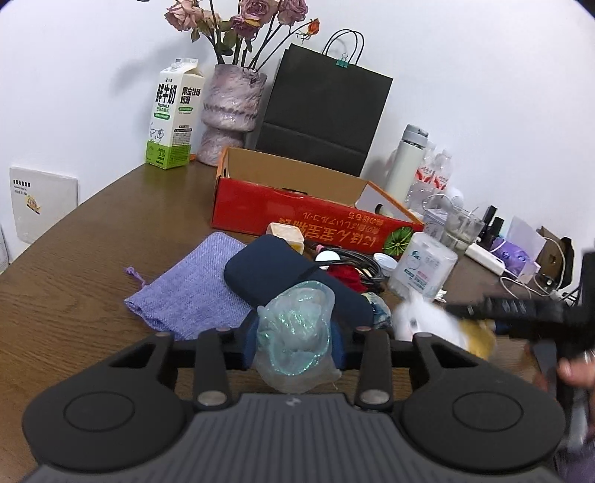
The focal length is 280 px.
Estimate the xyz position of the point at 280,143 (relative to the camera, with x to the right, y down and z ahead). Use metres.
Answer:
(-0.032, -0.234, 0.589)

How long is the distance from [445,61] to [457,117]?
0.18 m

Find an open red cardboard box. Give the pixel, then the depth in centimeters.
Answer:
(316, 219), 36.8 centimeters

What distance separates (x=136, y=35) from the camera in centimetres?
49.8

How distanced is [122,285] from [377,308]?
0.24 m

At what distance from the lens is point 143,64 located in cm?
54.7

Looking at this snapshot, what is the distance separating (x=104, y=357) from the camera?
0.498 ft

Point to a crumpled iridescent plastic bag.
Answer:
(298, 320)

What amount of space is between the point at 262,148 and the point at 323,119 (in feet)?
0.50

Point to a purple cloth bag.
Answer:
(185, 290)

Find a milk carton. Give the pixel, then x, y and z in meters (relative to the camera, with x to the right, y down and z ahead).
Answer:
(172,115), at (-0.233, -0.253, 0.449)

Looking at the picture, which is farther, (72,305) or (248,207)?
(248,207)

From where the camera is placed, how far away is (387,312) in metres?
0.25

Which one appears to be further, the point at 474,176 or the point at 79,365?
the point at 474,176

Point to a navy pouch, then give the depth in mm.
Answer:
[267,271], 243 mm

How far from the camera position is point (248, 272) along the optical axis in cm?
24.5

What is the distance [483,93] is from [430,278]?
0.74 meters

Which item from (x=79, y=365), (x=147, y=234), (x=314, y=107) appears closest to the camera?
(x=79, y=365)

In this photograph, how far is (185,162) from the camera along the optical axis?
0.55 m

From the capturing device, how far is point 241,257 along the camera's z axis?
25.7cm

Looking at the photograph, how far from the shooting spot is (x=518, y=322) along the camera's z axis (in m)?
0.17

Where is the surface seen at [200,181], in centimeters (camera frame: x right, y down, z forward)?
(-18.0, -12.6, 49.4)
